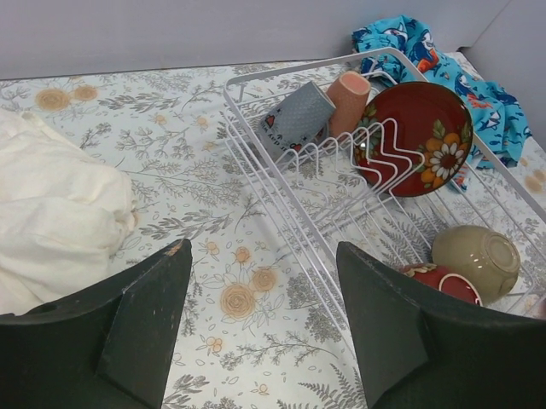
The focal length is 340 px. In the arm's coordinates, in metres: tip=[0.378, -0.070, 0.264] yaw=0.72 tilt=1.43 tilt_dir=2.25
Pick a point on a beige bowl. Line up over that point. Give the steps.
Beige bowl: pixel (479, 253)
Spot straight below the gripper: (202, 341)
Gap right in the picture ≈ 0.321 m
Gap up in the picture ≈ 0.105 m
Picture right, in the arm's axes = (cos(yaw), sin(yaw)) = (cos(0.72), sin(0.72)) = (0.752, 0.659)
Picture up, in the arm's axes = (-sin(yaw), cos(yaw)) = (-0.659, 0.752)
Move = gap right × picture right + gap up × picture up = 0.321 × (0.752, 0.659) + 0.105 × (-0.659, 0.752) = (0.172, 0.290) m
New position = tip + move = (0.378, -0.070) + (0.172, 0.290) = (0.550, 0.220) m
Distance to move = √(0.172² + 0.290²) = 0.337 m
Lined up before moving (within 0.02 m)? 0.337 ≥ 0.02, so no
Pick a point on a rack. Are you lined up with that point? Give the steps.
Rack: pixel (316, 196)
Spot straight below the gripper: (202, 341)
Gap right in the picture ≈ 0.140 m
Gap up in the picture ≈ 0.202 m
Picture right, in the arm's axes = (cos(yaw), sin(yaw)) = (cos(0.72), sin(0.72)) = (0.752, 0.659)
Picture up, in the arm's axes = (-sin(yaw), cos(yaw)) = (-0.659, 0.752)
Move = gap right × picture right + gap up × picture up = 0.140 × (0.752, 0.659) + 0.202 × (-0.659, 0.752) = (-0.028, 0.244) m
New position = tip + move = (0.378, -0.070) + (-0.028, 0.244) = (0.350, 0.174) m
Distance to move = √((-0.028)² + 0.244²) = 0.246 m
Lined up (within 0.02 m)? 0.246 ≥ 0.02, so no
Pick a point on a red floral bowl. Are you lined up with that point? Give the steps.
Red floral bowl: pixel (435, 276)
Spot straight below the gripper: (202, 341)
Gap right in the picture ≈ 0.238 m
Gap up in the picture ≈ 0.065 m
Picture right, in the arm's axes = (cos(yaw), sin(yaw)) = (cos(0.72), sin(0.72)) = (0.752, 0.659)
Picture up, in the arm's axes = (-sin(yaw), cos(yaw)) = (-0.659, 0.752)
Move = gap right × picture right + gap up × picture up = 0.238 × (0.752, 0.659) + 0.065 × (-0.659, 0.752) = (0.136, 0.206) m
New position = tip + move = (0.378, -0.070) + (0.136, 0.206) = (0.514, 0.136) m
Distance to move = √(0.136² + 0.206²) = 0.247 m
Lined up (within 0.02 m)? 0.247 ≥ 0.02, so no
